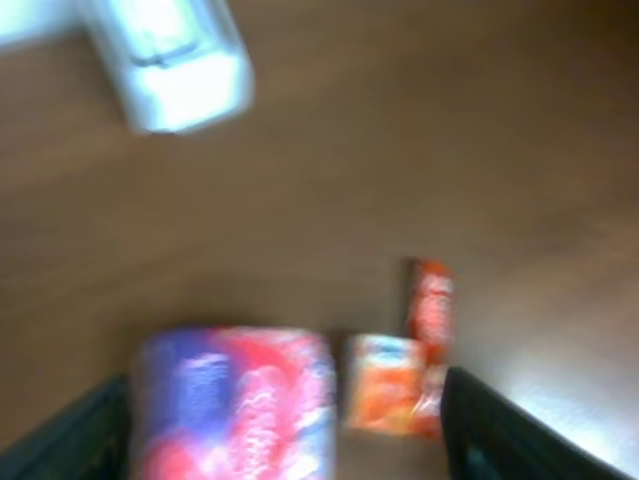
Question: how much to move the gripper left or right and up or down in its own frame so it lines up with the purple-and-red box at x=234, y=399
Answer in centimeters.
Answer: 3.8 cm left, 15.3 cm down.

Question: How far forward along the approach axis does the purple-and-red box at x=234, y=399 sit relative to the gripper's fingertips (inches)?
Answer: 5.7 in.

